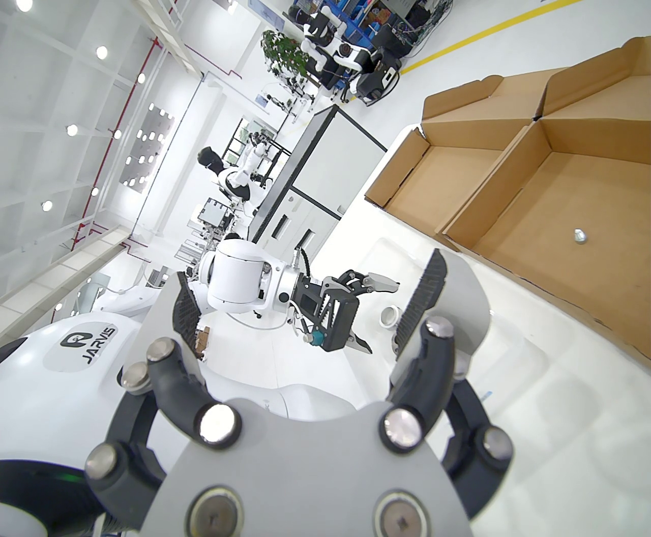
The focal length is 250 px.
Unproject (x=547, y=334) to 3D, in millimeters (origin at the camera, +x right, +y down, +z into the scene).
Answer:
(282, 86, 268)

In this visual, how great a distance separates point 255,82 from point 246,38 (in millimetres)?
749

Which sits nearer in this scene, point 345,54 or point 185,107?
point 345,54

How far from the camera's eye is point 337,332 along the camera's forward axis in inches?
10.59

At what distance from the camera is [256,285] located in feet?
1.211

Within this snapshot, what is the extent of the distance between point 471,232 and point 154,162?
5.787 metres

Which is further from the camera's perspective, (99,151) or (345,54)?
(99,151)

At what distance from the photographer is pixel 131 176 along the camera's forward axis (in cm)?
481.7

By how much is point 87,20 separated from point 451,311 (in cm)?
501.3

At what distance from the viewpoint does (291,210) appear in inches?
39.35

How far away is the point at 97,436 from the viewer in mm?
246

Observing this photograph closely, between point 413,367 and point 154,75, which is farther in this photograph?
point 154,75

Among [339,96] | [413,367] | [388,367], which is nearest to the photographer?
[413,367]

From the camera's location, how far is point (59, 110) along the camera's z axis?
3097 millimetres

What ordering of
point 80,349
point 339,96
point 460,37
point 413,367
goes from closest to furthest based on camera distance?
point 413,367 → point 80,349 → point 460,37 → point 339,96

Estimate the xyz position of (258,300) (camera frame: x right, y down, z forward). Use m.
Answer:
(-0.084, 0.060, 0.380)

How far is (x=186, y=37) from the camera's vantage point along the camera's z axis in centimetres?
389.4

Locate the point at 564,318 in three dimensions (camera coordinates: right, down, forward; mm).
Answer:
(297, 65, 260)

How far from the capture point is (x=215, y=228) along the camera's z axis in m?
4.049

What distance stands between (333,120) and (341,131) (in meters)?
0.052

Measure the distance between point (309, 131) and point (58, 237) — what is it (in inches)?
216.28

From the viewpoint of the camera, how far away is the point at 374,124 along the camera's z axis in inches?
114.25

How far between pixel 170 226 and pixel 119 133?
74.49 inches
